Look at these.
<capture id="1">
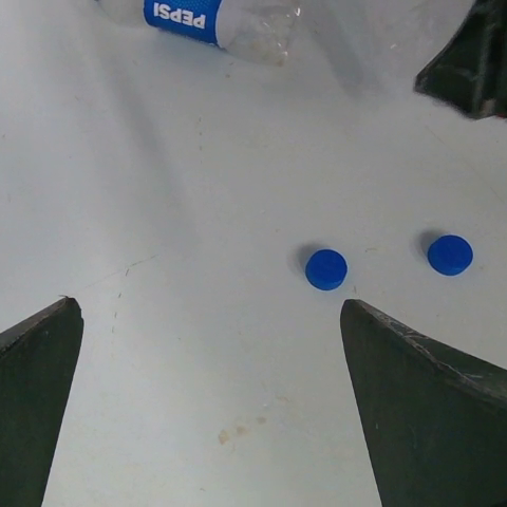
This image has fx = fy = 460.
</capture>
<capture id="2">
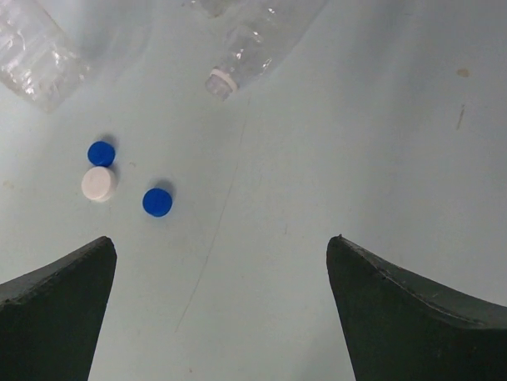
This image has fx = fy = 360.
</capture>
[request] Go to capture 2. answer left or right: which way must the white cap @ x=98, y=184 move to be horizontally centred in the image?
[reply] right
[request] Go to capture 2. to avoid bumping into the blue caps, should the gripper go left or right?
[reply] right
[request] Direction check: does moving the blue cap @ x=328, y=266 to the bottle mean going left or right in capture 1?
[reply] left
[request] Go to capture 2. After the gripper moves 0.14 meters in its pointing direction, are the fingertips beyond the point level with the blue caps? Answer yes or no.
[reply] no
